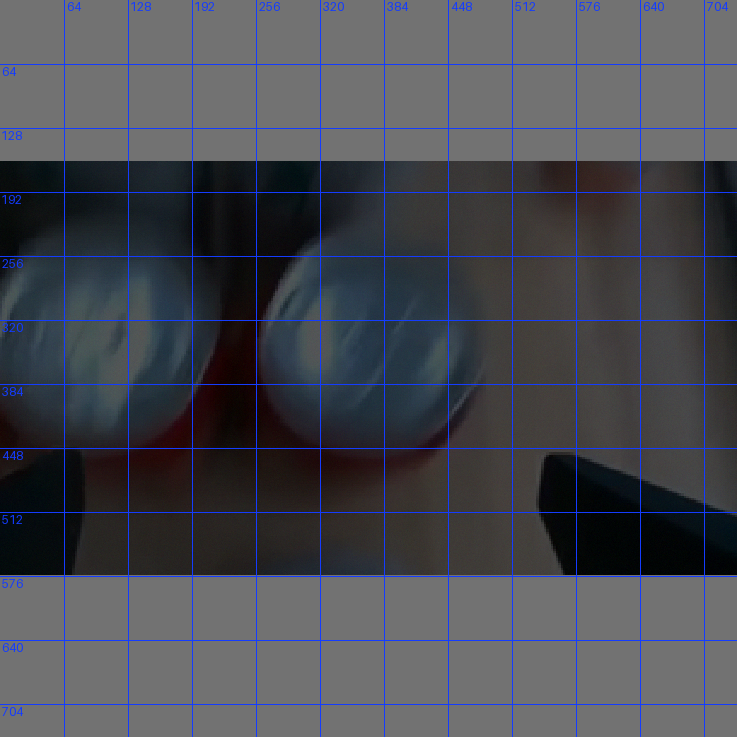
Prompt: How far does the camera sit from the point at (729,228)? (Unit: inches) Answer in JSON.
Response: {"estimate_in": 21.1}

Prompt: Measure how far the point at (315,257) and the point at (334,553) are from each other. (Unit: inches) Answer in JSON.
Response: {"estimate_in": 10.9}

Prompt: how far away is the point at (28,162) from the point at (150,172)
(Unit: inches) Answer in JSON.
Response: {"estimate_in": 1.3}

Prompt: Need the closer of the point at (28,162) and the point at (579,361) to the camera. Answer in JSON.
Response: {"estimate": "point at (28,162)"}

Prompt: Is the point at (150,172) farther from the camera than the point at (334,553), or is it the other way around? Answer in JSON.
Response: {"estimate": "point at (334,553)"}

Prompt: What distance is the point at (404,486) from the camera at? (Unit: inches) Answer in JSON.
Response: {"estimate_in": 17.0}

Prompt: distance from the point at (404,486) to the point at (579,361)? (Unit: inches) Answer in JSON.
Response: {"estimate_in": 5.9}

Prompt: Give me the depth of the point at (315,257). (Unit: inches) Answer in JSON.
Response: {"estimate_in": 6.9}

